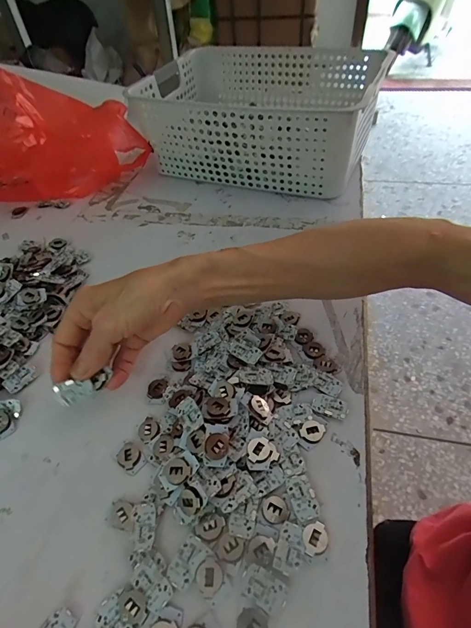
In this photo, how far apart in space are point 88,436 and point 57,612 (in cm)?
11.9

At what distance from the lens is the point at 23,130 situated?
1.753 feet

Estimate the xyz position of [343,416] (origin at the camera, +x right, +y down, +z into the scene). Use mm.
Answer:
(89, 84, 294)

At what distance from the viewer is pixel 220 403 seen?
28.5cm

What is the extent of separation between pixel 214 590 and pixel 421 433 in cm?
105.2

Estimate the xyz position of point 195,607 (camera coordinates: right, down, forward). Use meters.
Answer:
(-0.025, 0.182, 0.222)

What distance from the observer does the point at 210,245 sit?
1.574ft

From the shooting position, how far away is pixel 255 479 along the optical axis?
10.49 inches

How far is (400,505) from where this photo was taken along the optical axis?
95.6 cm

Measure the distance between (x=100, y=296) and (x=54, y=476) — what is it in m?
0.151

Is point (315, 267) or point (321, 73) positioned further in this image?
point (321, 73)

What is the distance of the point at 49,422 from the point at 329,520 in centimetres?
24.5

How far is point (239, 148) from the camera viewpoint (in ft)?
1.645

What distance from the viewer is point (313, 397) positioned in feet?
1.013

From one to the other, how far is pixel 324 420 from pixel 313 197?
345 mm

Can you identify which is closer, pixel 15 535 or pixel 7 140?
pixel 15 535

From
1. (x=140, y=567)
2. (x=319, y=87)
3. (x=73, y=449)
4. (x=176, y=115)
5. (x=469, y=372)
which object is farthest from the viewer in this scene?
(x=469, y=372)

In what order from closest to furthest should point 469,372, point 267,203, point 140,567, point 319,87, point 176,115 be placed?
point 140,567 < point 176,115 < point 267,203 < point 319,87 < point 469,372

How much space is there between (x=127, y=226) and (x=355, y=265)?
35.6cm

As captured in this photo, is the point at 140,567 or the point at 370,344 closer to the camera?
the point at 140,567

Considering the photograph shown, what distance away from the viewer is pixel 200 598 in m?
0.225

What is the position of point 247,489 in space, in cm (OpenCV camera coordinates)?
(0.9, 12.8, 25.9)

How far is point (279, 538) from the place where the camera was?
0.240m
